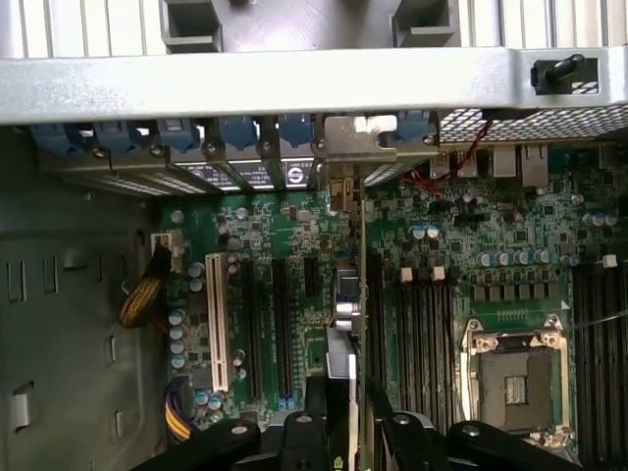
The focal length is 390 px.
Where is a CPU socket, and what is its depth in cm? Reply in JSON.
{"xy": [515, 377], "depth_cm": 26.2}
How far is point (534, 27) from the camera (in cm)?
28.4
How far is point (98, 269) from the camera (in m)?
0.183
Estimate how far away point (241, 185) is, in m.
0.223
